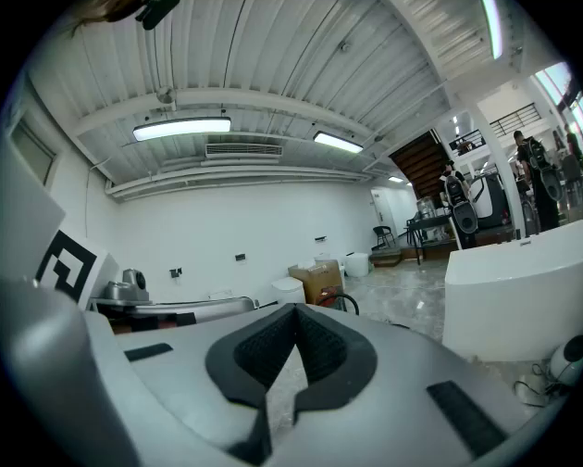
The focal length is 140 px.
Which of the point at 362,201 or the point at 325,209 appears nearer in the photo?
the point at 325,209

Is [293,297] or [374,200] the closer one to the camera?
[293,297]

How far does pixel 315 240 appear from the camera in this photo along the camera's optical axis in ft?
10.140

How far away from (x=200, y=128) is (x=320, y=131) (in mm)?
1633

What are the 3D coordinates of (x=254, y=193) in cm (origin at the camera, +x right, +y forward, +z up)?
(-76.2, 273.6, 81.6)

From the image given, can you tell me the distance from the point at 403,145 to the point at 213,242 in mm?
4545

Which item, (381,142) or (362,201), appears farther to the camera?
(362,201)

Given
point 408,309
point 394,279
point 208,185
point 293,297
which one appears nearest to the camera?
point 408,309

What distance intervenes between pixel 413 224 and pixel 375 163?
1916mm

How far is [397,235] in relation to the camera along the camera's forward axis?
4689 mm

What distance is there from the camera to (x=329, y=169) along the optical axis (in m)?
3.414

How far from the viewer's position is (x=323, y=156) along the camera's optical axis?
2.960 m

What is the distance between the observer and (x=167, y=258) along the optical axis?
74.49 inches

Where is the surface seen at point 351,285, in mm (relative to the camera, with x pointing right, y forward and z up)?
(1157, 2498, -1020)

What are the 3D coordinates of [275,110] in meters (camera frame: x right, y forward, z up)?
(-0.237, 1.585, 1.714)

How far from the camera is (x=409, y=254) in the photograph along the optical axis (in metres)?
2.709

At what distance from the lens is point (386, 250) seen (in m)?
3.324

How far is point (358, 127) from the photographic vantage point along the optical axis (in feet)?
6.455

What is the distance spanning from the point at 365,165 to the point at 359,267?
2869 millimetres

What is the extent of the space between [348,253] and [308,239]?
1224mm

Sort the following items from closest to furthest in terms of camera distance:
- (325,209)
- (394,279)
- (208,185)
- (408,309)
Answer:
(408,309)
(394,279)
(208,185)
(325,209)

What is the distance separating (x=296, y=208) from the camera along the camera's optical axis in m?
3.056

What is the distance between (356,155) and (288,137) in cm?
213.6
